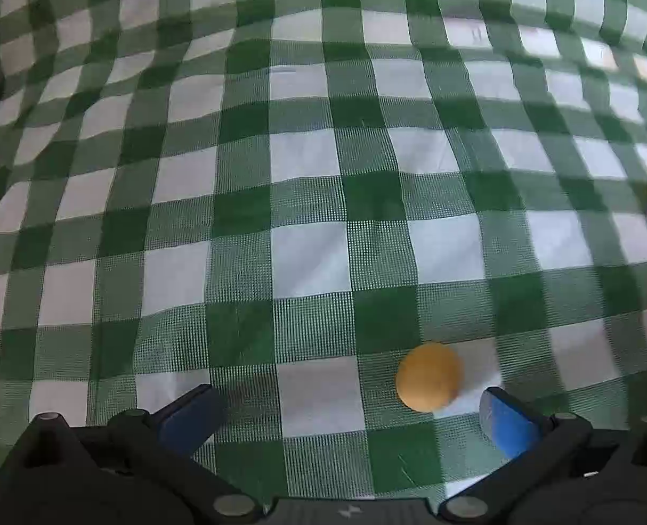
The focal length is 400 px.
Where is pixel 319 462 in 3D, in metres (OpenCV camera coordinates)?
(-0.002, 0.070, 0.126)

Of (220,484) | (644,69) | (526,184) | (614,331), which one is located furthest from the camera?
(644,69)

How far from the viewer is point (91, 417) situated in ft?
0.42

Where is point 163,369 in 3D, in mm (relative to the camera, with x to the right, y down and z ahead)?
(-61, 39, 138)

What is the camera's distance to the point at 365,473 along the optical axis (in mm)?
125

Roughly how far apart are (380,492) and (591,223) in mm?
158

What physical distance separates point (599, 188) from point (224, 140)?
7.75 inches

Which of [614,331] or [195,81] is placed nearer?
[614,331]

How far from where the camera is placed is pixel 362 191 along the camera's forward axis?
0.17 m

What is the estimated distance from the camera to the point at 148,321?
146mm

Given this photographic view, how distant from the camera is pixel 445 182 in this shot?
0.565 ft

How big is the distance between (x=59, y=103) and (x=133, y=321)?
7.05 inches

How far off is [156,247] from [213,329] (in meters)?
0.05

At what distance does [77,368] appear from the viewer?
0.14 m

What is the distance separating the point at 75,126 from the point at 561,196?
27.6cm

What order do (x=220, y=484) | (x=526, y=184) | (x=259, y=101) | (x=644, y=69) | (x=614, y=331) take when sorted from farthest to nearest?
(x=644, y=69), (x=259, y=101), (x=526, y=184), (x=614, y=331), (x=220, y=484)

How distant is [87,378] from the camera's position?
0.446ft

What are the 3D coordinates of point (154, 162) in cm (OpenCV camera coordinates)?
(-8.5, -5.1, 18.3)

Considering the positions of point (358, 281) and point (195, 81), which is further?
point (195, 81)

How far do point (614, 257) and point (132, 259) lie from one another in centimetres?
22.4

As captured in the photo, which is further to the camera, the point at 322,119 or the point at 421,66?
the point at 421,66

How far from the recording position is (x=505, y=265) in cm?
15.5

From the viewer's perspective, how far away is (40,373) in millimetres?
136
